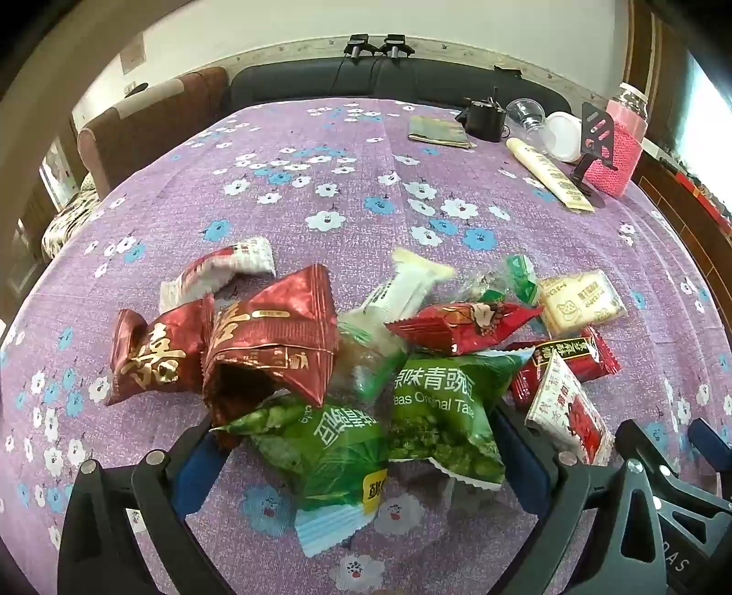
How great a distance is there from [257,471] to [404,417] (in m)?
0.06

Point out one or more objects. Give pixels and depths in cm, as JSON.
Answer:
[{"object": "purple flowered tablecloth", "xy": [320, 192], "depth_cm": 20.7}, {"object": "white-and-red sachet", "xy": [572, 408], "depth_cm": 8.3}, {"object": "red candy packet", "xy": [467, 325], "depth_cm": 10.4}, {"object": "cream biscuit packet", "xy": [581, 302], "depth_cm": 13.5}, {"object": "white bar", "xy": [407, 289], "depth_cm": 13.0}, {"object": "dark sofa", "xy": [320, 83], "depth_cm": 97.8}]

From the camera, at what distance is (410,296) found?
0.419 ft

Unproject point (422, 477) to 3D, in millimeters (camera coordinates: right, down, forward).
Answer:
(24, 63, 95)

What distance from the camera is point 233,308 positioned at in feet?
0.29

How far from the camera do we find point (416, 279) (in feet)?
0.44

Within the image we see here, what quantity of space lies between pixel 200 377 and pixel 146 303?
0.09 metres

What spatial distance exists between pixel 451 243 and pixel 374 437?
13.5 centimetres

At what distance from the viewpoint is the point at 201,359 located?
0.11 metres

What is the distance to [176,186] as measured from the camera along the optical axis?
0.779 ft

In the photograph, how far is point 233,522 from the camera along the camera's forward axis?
8.0 cm

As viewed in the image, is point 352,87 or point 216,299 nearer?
point 216,299

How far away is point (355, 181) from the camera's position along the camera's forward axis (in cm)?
21.8

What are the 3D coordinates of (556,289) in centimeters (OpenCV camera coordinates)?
(11.8, -1.6, 14.1)

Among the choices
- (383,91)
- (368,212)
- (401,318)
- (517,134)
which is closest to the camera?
(401,318)

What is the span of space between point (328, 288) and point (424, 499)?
8.7cm

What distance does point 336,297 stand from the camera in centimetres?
14.7

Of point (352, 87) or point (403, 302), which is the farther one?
point (352, 87)
